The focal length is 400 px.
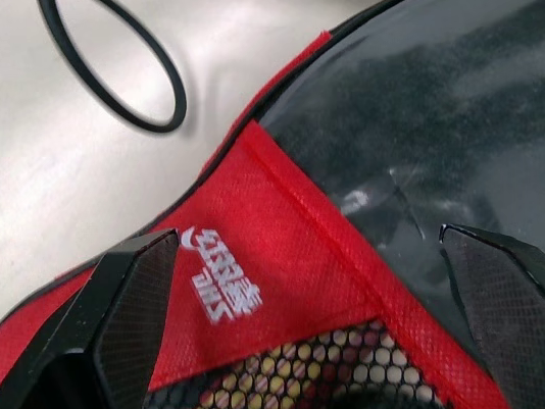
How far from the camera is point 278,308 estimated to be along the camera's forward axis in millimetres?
106

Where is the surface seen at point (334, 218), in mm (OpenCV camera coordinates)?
(16, 4, 108)

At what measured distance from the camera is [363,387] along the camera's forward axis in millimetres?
96

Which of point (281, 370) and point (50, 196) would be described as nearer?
point (281, 370)

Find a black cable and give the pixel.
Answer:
(107, 52)

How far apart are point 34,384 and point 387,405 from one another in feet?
0.245

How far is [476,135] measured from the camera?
11.4cm

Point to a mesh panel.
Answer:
(334, 389)

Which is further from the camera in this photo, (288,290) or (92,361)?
(288,290)

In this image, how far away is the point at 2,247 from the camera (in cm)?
19.0

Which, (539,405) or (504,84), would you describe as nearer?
(539,405)

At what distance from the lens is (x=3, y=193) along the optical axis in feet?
0.681

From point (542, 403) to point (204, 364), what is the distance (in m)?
0.075

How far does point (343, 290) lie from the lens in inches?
4.02

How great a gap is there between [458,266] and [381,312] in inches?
0.82

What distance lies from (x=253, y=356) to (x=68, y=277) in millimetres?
76

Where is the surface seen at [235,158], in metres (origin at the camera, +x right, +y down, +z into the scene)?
(-0.012, -0.015, 0.133)

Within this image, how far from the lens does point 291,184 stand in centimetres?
11.7

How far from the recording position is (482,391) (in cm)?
8.7
